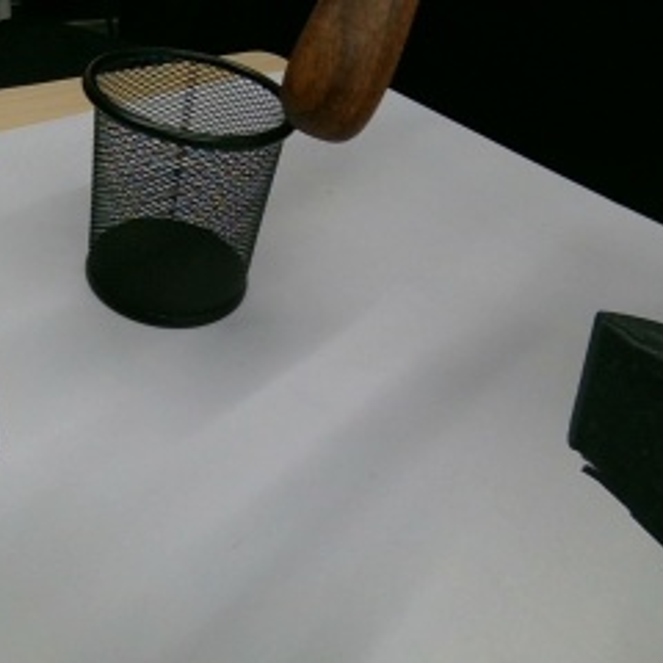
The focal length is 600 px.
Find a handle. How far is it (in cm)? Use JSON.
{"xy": [346, 53], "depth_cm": 17.1}
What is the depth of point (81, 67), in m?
1.03
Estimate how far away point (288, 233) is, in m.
0.37
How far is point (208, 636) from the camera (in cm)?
19.0
